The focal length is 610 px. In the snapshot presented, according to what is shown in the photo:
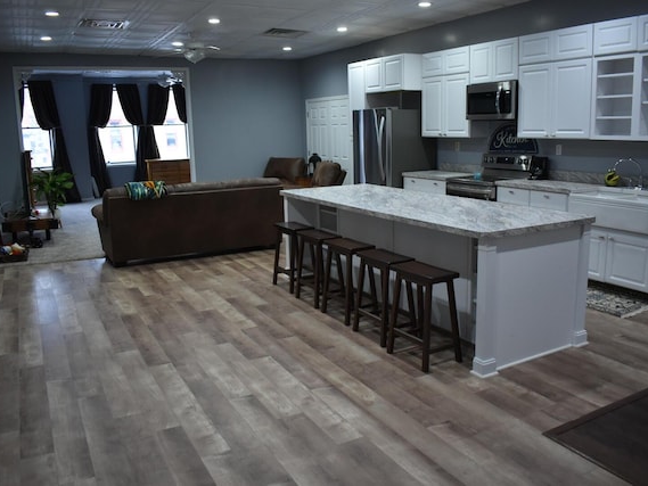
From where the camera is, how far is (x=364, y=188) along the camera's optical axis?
222 inches

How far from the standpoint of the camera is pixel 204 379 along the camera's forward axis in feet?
11.7

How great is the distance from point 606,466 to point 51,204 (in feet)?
26.4

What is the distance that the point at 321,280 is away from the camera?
527cm

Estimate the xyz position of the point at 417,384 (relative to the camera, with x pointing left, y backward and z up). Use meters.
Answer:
(-0.53, -3.42, -0.80)

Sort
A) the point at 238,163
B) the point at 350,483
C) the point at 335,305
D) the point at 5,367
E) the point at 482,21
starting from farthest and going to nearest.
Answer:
1. the point at 238,163
2. the point at 482,21
3. the point at 335,305
4. the point at 5,367
5. the point at 350,483

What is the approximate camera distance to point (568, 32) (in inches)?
216

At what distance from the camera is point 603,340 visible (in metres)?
4.01

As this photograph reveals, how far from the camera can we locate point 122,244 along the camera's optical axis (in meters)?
6.42

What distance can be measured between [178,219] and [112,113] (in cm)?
746

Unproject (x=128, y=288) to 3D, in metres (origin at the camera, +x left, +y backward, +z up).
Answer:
(1.82, -5.68, -0.42)

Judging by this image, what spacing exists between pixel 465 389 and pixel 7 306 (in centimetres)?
393

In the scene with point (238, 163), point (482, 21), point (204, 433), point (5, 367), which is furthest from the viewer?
point (238, 163)

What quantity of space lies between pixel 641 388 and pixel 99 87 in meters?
12.1

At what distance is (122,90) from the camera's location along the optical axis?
1293 cm

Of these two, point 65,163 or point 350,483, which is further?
point 65,163

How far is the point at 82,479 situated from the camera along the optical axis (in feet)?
8.45

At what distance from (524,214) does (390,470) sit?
6.43 ft

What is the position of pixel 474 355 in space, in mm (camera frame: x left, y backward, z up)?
(-918, -3698, -688)

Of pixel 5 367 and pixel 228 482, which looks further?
pixel 5 367

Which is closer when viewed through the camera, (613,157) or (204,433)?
(204,433)

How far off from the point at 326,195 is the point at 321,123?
17.9ft

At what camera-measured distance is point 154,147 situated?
13367mm
